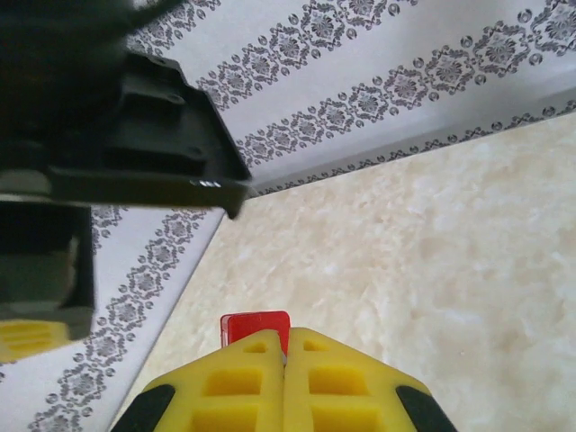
estimated depth of point (312, 382)	72 millimetres
estimated depth of point (55, 222)	67 millimetres
estimated depth of point (319, 157)	658 millimetres
estimated depth of point (463, 418)	273 millimetres
estimated depth of point (45, 223)	66 millimetres
